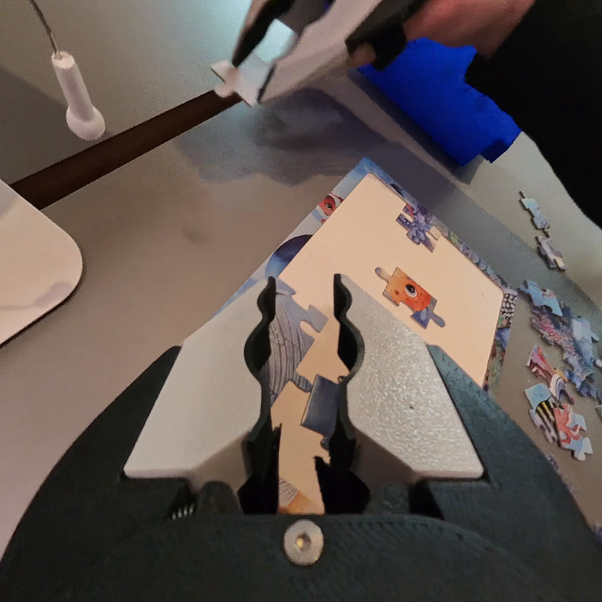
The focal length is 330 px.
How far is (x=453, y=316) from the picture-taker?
290mm

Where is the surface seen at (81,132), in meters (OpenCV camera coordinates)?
(-0.068, -0.053, 0.107)

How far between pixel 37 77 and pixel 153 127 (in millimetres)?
71

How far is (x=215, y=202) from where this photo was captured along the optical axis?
9.34 inches

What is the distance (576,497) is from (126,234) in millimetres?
391

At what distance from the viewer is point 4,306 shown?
6.21 inches

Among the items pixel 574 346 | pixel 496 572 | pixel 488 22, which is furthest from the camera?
pixel 574 346

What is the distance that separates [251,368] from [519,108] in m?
0.32

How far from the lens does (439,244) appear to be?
0.33 m

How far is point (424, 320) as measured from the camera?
0.27 metres

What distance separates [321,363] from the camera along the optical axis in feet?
0.71

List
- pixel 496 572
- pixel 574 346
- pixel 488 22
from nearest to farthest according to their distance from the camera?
pixel 496 572 < pixel 488 22 < pixel 574 346

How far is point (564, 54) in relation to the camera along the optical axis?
234mm

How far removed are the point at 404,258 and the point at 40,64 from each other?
29.8cm

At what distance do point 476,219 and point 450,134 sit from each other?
10.6 cm

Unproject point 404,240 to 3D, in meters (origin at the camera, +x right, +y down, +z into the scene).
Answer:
(0.097, -0.055, 0.307)

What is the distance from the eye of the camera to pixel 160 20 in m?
0.29

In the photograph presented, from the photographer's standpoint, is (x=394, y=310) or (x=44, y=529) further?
(x=394, y=310)

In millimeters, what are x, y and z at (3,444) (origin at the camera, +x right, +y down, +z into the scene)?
(-125, 61, 139)

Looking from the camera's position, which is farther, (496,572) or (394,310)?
(394,310)

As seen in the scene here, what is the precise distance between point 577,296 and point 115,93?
0.52 metres

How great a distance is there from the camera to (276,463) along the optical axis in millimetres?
179

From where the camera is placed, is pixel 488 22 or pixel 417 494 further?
pixel 488 22
